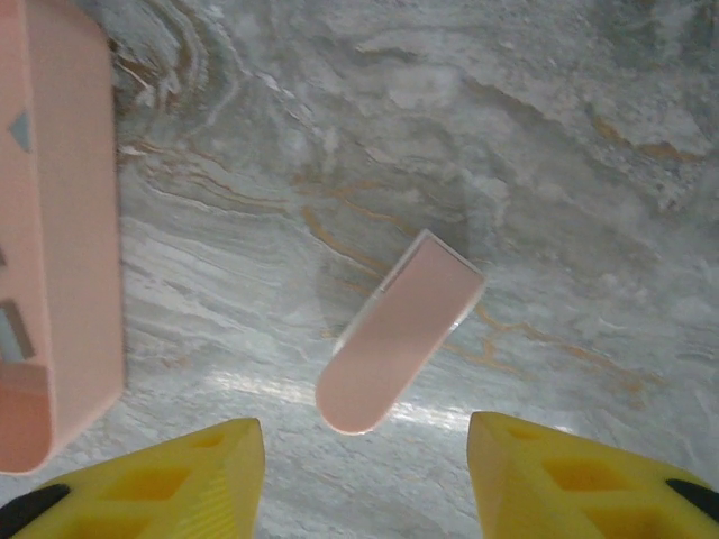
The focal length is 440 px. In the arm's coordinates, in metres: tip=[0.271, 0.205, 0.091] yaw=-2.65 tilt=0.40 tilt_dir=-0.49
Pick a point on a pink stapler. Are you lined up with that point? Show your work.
Pink stapler: pixel (399, 331)
Where the gripper would land: (390, 383)
Offset right in the picture ≈ 0.002 m
Offset up in the picture ≈ 0.014 m
Picture right, in the arm's axes = (cos(yaw), sin(yaw)) = (cos(-2.65), sin(-2.65)) = (-0.882, -0.472)
Picture up, in the arm's axes = (-sin(yaw), cos(yaw)) = (0.472, -0.882)
Move = offset right · picture right + offset up · picture up = 0.002 · (-0.882, -0.472) + 0.014 · (0.472, -0.882) = (0.005, -0.013) m
New position = tip + move = (0.271, 0.205) + (0.005, -0.013) = (0.276, 0.192) m
Distance to move = √(0.005² + (-0.013)²) = 0.014 m
Lined up (within 0.02 m)? 0.014 < 0.02, so yes
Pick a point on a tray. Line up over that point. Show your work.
Tray: pixel (73, 225)
Where the gripper would land: (390, 383)
Offset right in the picture ≈ -0.116 m
Offset up in the picture ≈ 0.046 m
Picture right, in the arm's axes = (cos(yaw), sin(yaw)) = (cos(-2.65), sin(-2.65)) = (-0.882, -0.472)
Picture up, in the arm's axes = (-sin(yaw), cos(yaw)) = (0.472, -0.882)
Move = offset right · picture right + offset up · picture up = -0.116 · (-0.882, -0.472) + 0.046 · (0.472, -0.882) = (0.124, 0.014) m
New position = tip + move = (0.271, 0.205) + (0.124, 0.014) = (0.395, 0.219) m
Distance to move = √(0.124² + 0.014²) = 0.125 m
Lined up to begin with (within 0.02 m)? 0.125 ≥ 0.02, so no
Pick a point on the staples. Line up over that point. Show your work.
Staples: pixel (11, 329)
Where the gripper would land: (390, 383)
Offset right in the picture ≈ -0.178 m
Offset up in the picture ≈ 0.000 m
Picture right, in the arm's axes = (cos(yaw), sin(yaw)) = (cos(-2.65), sin(-2.65)) = (-0.882, -0.472)
Picture up, in the arm's axes = (-sin(yaw), cos(yaw)) = (0.472, -0.882)
Move = offset right · picture right + offset up · picture up = -0.178 · (-0.882, -0.472) + 0.000 · (0.472, -0.882) = (0.157, 0.084) m
New position = tip + move = (0.271, 0.205) + (0.157, 0.084) = (0.428, 0.289) m
Distance to move = √(0.157² + 0.084²) = 0.178 m
Lined up to begin with (within 0.02 m)? 0.178 ≥ 0.02, so no
